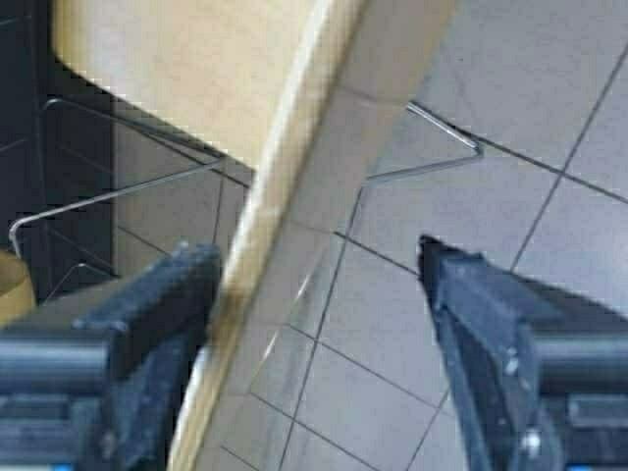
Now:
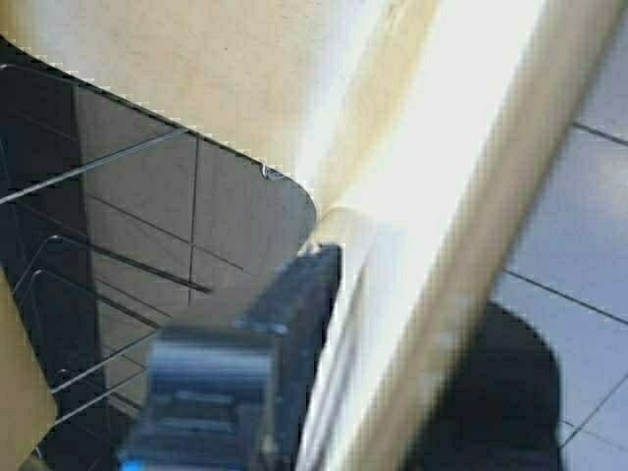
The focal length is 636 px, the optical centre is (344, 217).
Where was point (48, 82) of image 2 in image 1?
[93, 120]
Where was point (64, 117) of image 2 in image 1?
[104, 152]
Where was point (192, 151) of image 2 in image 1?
[216, 190]
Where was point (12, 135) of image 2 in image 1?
[54, 167]
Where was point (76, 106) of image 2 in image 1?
[115, 142]
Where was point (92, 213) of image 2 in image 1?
[119, 244]
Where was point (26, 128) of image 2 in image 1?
[69, 160]
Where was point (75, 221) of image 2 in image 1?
[102, 251]
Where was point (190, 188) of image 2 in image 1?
[212, 224]
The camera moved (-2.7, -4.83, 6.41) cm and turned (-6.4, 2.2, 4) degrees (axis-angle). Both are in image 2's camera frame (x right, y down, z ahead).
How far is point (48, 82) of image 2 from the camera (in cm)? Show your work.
In image 1: (93, 120)
Lens distortion: small
With the camera's turn undone = (93, 120) rotated by (6.4, -2.2, -4) degrees = (49, 63)
Shift in y = 63 - 82 = -19 px
Pixels from centre = 63 - 217 = -154 px
Depth = (focal length * move down - pixels from centre * move ahead) / shift = (636 * (-4.83) - (-154) * 6.41) / (-19) = (-3071.88 - (-987.14)) / (-19) = -2084.74 / (-19) = 109.7 cm
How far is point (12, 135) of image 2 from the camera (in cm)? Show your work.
In image 1: (54, 167)
Lens distortion: small
With the camera's turn undone = (54, 167) rotated by (6.4, -2.2, -4) degrees = (14, 115)
Shift in y = 115 - 135 = -20 px
Pixels from centre = 115 - 217 = -102 px
Depth = (focal length * move down - pixels from centre * move ahead) / shift = (636 * (-4.83) - (-102) * 6.41) / (-20) = (-3071.88 - (-653.82)) / (-20) = -2418.06 / (-20) = 120.9 cm
